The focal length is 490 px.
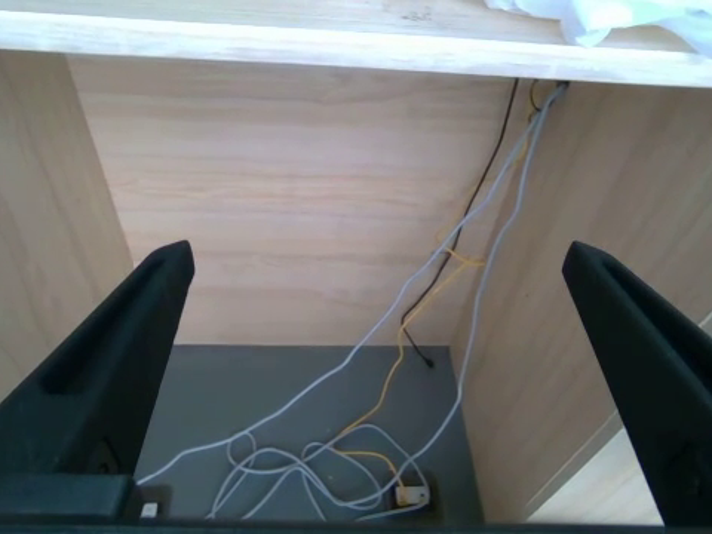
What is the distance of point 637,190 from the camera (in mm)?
606

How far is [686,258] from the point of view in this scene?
527 mm

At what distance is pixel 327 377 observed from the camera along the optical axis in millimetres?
1212

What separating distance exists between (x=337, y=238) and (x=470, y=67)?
76.9 cm

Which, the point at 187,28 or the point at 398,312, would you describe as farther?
the point at 398,312

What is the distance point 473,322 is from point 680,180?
0.618 meters

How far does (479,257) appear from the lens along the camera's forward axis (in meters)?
1.070

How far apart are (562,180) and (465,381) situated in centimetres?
56.2

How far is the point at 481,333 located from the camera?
107.3cm

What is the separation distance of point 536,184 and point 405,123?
239 mm

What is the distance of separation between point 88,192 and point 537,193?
0.744m

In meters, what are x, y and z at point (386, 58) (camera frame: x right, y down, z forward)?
(0.016, -0.106, 0.261)

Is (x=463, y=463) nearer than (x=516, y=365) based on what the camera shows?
No

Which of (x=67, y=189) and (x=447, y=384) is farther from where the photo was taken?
(x=447, y=384)

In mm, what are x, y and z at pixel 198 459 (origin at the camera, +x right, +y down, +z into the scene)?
(-337, 415, 1073)

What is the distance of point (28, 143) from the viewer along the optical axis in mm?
668

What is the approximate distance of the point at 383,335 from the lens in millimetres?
1248

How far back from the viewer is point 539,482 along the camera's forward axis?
82.4cm

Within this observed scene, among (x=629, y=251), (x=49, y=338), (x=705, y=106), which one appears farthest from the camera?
(x=49, y=338)

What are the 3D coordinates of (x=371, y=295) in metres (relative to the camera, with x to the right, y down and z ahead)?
(0.038, 0.070, 1.153)

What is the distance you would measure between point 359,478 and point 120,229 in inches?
27.71

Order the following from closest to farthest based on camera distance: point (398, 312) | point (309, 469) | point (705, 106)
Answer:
point (705, 106), point (309, 469), point (398, 312)

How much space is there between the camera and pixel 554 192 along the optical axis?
2.592 ft
